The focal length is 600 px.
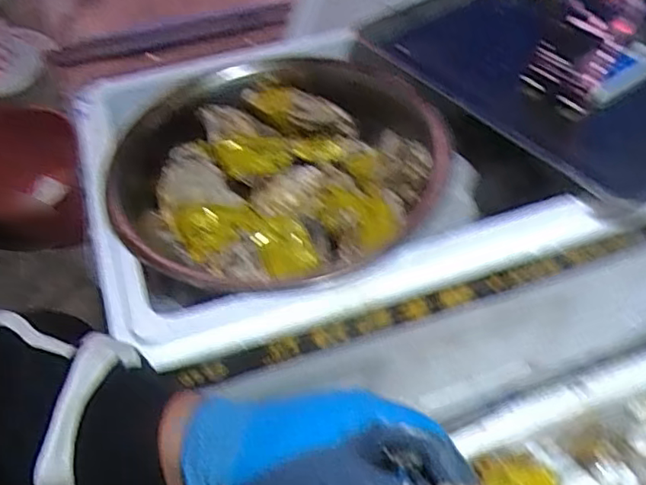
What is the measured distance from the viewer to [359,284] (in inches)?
18.66

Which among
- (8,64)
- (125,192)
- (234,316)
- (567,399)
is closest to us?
(234,316)

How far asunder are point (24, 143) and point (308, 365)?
920 mm

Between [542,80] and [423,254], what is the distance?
25.7cm

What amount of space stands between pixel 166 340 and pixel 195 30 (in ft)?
4.631

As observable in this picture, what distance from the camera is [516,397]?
72.9cm

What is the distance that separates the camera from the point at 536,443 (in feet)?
2.382

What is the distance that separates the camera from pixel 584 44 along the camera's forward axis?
599 millimetres

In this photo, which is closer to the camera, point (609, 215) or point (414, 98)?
point (609, 215)

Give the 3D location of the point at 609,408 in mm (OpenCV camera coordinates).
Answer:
(344, 199, 722)

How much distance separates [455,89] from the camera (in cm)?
63.4

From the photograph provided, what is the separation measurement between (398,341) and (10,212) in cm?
98.1

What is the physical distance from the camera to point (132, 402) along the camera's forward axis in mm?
383

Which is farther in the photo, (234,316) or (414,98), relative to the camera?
(414,98)

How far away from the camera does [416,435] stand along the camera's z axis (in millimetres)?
354

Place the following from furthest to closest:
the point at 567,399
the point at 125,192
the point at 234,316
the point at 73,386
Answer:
the point at 567,399, the point at 125,192, the point at 234,316, the point at 73,386

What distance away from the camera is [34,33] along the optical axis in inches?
52.12

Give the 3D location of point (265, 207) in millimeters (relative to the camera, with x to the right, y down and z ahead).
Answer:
(-55, -34, 574)

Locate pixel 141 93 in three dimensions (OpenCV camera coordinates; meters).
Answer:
(-0.198, -0.162, 0.654)

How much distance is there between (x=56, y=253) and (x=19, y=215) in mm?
104

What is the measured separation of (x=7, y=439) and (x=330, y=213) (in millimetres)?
323

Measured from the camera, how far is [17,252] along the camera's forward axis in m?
1.238

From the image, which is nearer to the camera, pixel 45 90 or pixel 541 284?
pixel 541 284
